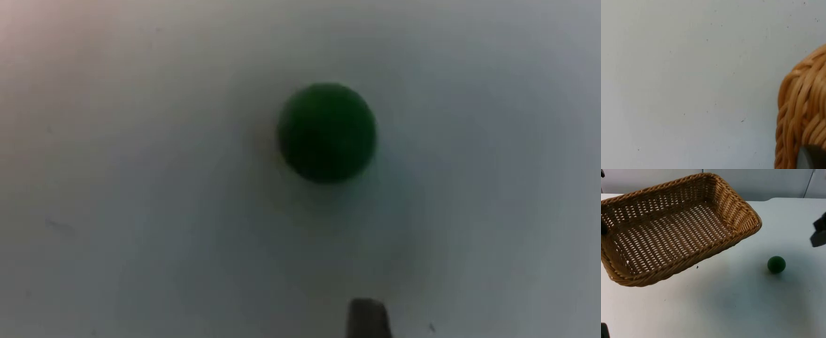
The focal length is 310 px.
**Question:** Is it the white table seen at column 668, row 62 or the spot at column 817, row 8 that's farther from the camera? Format: JSON
**Answer:** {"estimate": "spot at column 817, row 8"}

**Question:** what is distance of the spot at column 607, row 74 to the camera
In mm, please. Format: JSON
**Answer:** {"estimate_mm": 226}

**Question:** How much farther from the camera is the spot at column 725, row 114 than the spot at column 622, row 112 (mm)? Format: JSON
**Answer:** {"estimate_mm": 50}

